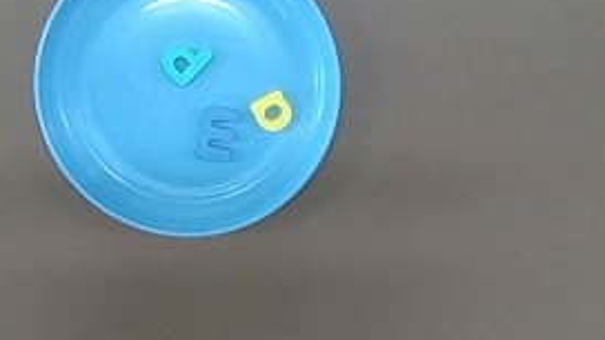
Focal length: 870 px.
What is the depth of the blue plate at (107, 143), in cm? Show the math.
Physical size ≈ 19.8 cm
Edge pixels: (34, 85), (341, 85)
Size in the image = 341 - 34 = 307 px
Depth = focal length * physical size / size in the image = 870 * 19.8 / 307 = 56.1 cm
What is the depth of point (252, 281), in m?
0.604
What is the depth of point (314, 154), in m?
0.566
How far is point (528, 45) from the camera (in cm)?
57.9
